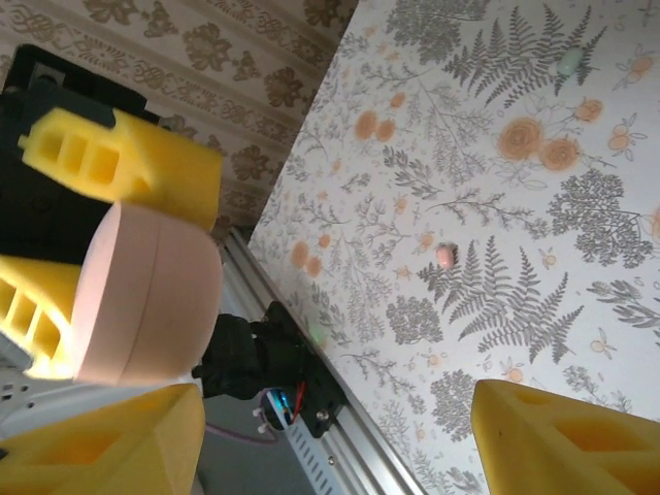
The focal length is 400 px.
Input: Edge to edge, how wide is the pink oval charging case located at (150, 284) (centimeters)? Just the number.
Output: 3.4
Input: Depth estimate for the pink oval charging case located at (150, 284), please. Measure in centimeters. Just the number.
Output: 8.4
